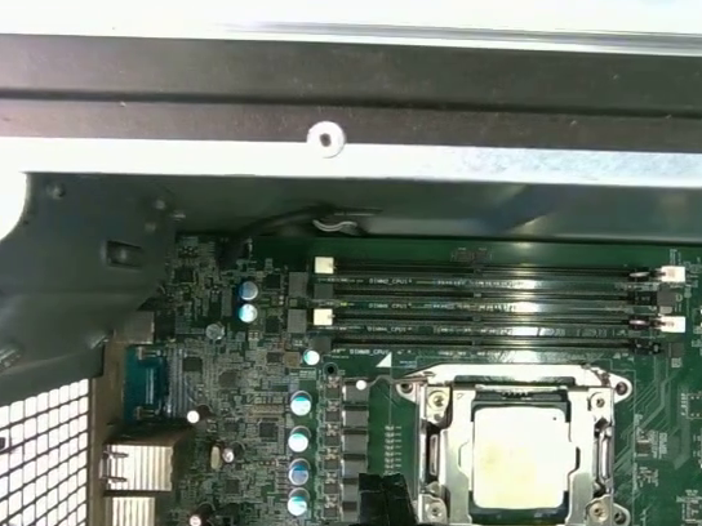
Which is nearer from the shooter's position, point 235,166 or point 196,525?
point 235,166

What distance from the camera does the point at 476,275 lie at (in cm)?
22.0

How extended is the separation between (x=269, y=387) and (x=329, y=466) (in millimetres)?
42

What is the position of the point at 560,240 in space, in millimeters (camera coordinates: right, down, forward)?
(91, -10, 221)

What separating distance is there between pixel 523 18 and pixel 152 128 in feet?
0.774

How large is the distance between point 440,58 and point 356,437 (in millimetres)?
170

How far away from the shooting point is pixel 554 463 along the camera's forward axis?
0.209 meters

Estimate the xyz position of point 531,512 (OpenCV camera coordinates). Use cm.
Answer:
(7.6, 10.5, 21.0)

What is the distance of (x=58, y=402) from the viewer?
15.7cm

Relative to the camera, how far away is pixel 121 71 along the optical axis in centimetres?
6.9

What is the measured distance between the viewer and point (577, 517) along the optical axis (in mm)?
208

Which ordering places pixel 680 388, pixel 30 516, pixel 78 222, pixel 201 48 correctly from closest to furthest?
pixel 201 48
pixel 78 222
pixel 30 516
pixel 680 388

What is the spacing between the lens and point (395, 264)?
0.219 metres

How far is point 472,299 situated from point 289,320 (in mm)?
78

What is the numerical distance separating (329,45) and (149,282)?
0.115 meters

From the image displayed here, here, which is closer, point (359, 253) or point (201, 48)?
point (201, 48)

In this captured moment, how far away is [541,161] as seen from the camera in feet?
0.236

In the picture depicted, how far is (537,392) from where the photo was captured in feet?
0.702

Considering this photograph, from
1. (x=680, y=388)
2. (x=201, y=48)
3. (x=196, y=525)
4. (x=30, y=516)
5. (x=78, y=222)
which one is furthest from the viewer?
(x=680, y=388)

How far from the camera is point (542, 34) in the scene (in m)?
0.250

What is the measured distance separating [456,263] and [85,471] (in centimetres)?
16.2

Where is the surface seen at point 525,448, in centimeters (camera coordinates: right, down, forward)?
(7.3, 7.7, 20.8)

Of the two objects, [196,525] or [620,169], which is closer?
[620,169]
